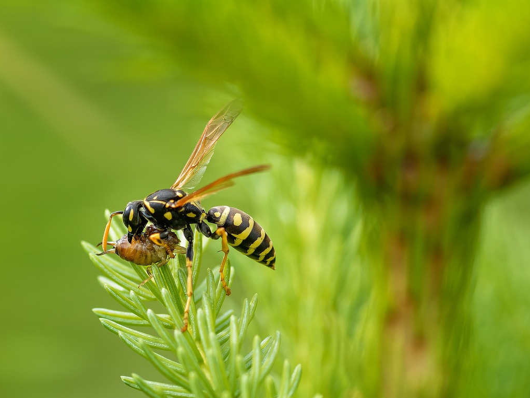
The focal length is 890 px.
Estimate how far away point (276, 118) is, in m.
0.061
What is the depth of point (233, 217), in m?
0.087
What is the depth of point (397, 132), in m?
0.064
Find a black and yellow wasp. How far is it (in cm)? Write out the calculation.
Location: (192, 211)
Opposite edges: (182, 329), (240, 102)
Size in the image = √((240 − 182)² + (329 − 102)²) = 234 px
Physical size ≈ 2.3 cm
Depth = focal length × physical size ÷ size in the image = 890 × 2.3 ÷ 234 = 8.7 cm
